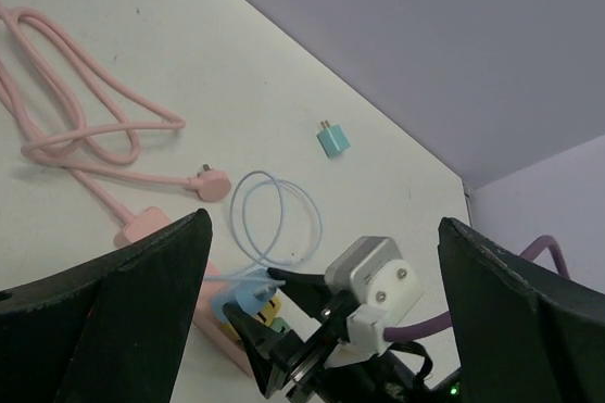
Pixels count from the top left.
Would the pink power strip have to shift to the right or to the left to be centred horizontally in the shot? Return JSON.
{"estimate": "right"}
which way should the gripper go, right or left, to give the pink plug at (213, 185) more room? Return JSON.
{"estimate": "right"}
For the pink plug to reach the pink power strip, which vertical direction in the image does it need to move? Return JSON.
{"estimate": "down"}
